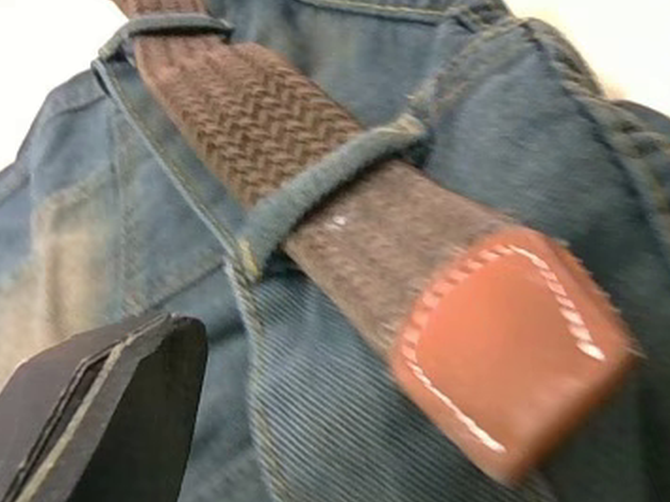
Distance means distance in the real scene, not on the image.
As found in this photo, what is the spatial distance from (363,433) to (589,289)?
2.02 inches

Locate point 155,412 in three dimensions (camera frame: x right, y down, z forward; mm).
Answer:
(-19, 17, 80)

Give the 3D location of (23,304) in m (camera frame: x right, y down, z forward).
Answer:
(-0.120, 0.022, 0.299)

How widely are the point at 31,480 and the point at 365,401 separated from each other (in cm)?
8.4

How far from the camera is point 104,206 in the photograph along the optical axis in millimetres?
284

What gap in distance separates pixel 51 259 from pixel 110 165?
0.042 m

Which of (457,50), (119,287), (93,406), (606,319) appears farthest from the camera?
(119,287)

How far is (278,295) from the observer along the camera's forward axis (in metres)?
0.167

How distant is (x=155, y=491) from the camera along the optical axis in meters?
0.080

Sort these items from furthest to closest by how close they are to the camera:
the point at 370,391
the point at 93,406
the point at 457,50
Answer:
the point at 457,50 → the point at 370,391 → the point at 93,406

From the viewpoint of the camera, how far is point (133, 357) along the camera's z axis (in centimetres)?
7.8

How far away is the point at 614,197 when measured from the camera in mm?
142

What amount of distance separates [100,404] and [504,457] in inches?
2.40

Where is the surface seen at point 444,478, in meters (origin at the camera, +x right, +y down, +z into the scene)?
(0.019, 0.041, 0.128)

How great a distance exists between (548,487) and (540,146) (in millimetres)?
71

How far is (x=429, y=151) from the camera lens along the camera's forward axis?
17.4cm

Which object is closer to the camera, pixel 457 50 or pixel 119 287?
pixel 457 50

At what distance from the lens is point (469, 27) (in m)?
0.195

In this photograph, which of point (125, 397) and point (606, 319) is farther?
point (606, 319)

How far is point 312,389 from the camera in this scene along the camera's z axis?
0.147 metres

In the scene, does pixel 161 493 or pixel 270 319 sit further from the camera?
pixel 270 319

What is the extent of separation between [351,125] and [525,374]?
0.102 meters

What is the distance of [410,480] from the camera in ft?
0.428
